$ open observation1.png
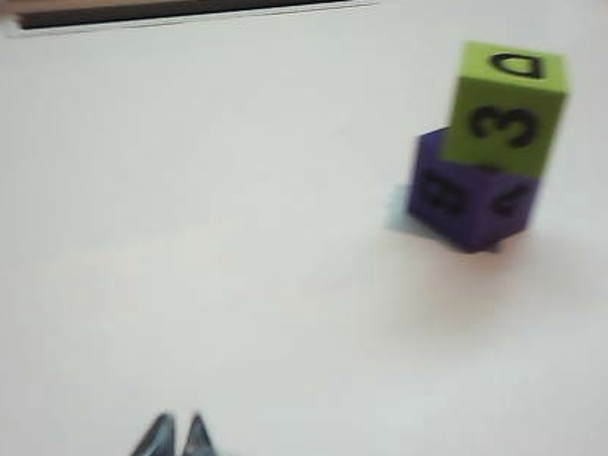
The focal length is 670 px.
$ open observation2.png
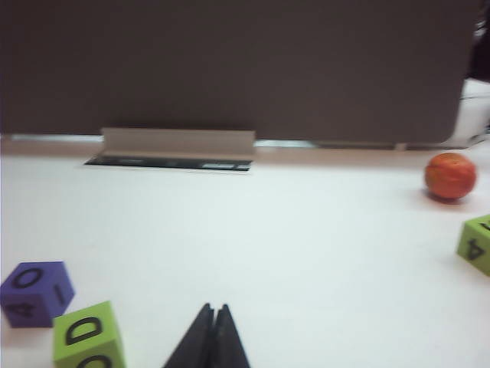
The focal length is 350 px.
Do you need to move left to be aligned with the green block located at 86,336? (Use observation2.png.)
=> yes
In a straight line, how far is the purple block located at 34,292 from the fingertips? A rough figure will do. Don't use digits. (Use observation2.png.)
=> three hundred forty-three millimetres
